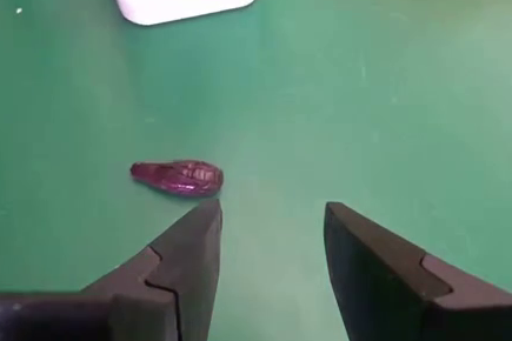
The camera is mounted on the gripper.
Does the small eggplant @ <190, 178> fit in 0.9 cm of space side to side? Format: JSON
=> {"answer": false}
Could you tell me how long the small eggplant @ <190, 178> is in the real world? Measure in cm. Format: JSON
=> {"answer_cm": 5.9}
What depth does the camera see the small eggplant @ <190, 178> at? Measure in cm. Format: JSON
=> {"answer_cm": 24.1}
